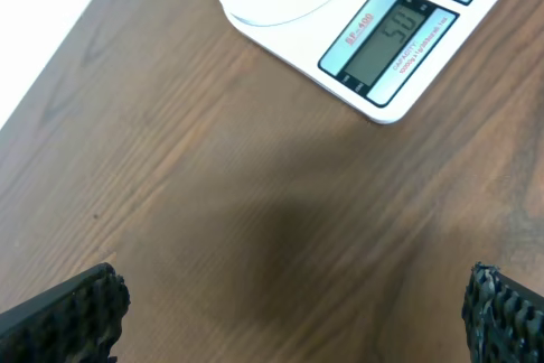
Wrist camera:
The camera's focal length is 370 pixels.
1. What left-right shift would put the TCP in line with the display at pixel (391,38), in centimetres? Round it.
6 to the right
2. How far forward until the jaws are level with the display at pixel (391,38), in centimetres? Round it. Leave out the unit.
16
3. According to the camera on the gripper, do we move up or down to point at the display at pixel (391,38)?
up
